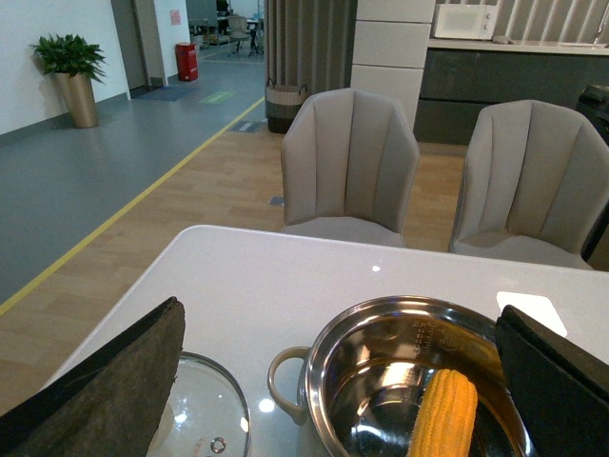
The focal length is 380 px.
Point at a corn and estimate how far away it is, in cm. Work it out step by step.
Position in the image: (442, 430)
Edges: (419, 411), (473, 421)
Span in pixels = sqrt((473 - 419)^2 + (421 - 411)^2) = 55 px
Physical span: about 4.2 cm
Distance from the camera = focal length * physical span / span in pixels = 380 * 4.2 / 55 = 29.0 cm
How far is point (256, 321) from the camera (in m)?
0.615
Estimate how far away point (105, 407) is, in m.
0.067
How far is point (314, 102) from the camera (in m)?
1.332
